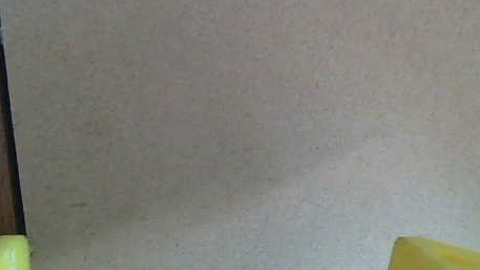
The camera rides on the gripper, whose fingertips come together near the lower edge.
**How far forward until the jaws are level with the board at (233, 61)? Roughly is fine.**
2 in

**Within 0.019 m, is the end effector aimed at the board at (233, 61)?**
No

